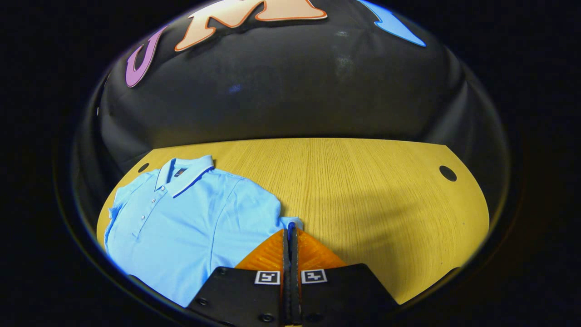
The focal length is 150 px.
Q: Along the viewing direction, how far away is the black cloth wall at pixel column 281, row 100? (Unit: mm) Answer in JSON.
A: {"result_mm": 270}
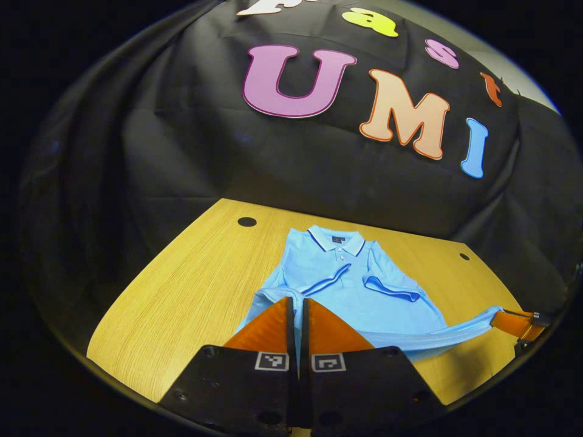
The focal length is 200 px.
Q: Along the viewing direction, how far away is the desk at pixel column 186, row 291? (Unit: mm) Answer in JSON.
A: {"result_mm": 268}
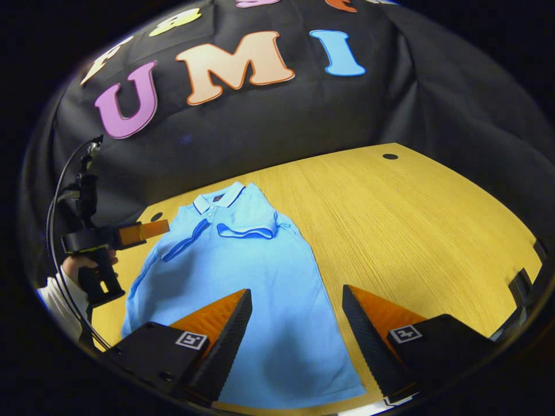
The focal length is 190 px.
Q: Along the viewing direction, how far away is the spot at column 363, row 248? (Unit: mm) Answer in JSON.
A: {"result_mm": 262}
